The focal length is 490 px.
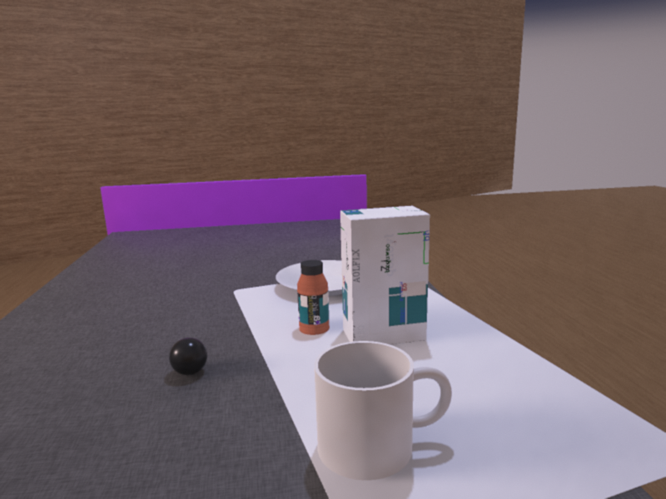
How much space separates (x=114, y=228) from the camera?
130.3 cm

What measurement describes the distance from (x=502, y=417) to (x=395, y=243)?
0.739 feet

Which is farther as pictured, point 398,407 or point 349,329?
point 349,329

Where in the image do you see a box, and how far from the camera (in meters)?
(385, 274), 0.596 meters

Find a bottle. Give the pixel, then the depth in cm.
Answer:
(313, 298), 64.3 cm

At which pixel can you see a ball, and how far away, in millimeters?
[188, 356], 545 millimeters

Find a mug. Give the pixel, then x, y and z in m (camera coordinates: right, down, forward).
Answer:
(371, 416), at (0.030, 0.130, 0.378)

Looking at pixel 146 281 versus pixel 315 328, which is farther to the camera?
pixel 146 281

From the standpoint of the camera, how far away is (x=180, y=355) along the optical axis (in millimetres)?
544

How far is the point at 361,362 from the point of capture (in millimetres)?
455

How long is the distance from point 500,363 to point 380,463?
241 millimetres

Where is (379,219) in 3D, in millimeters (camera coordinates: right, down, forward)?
(55, -35, 577)

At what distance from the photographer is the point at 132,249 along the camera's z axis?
1.127 meters

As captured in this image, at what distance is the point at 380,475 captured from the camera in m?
0.394

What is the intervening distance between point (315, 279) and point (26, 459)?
35.7 centimetres

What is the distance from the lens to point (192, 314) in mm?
739

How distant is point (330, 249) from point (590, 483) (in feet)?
2.439

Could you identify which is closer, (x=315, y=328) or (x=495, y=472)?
(x=495, y=472)

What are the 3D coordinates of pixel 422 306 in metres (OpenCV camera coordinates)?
(0.114, 0.073, 0.618)

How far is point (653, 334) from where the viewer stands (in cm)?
199.5

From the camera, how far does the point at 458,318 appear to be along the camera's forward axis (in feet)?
2.281
